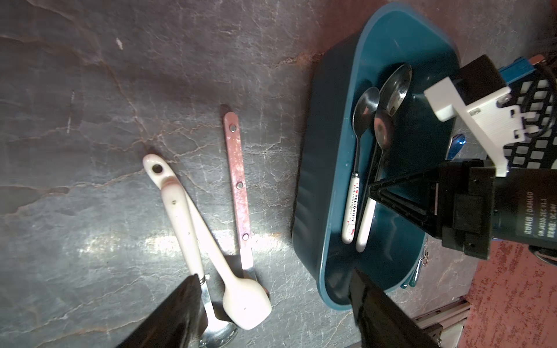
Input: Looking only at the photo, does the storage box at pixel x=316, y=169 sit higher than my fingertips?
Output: yes
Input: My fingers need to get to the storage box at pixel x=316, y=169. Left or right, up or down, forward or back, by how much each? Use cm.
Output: right: 4; up: 1; forward: 9
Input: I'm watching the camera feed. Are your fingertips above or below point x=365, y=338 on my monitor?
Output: above
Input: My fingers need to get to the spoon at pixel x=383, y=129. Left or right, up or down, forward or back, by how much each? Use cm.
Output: right: 13; up: 3; forward: 17
